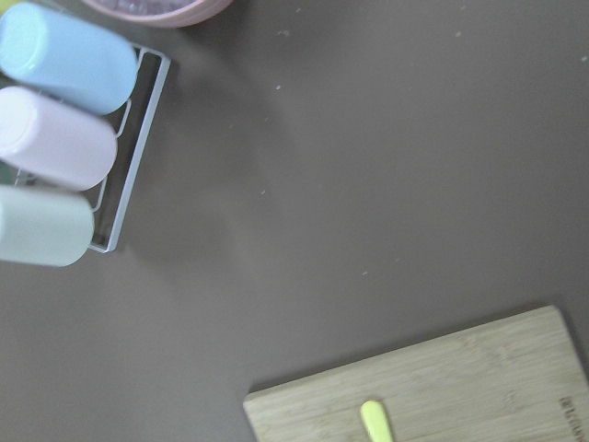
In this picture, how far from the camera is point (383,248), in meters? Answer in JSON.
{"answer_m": 0.437}
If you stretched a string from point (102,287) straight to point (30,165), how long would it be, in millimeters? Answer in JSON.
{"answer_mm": 190}
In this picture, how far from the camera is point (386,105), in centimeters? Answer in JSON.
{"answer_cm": 42.3}
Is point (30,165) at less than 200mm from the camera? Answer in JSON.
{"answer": false}
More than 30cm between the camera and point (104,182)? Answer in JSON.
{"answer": true}
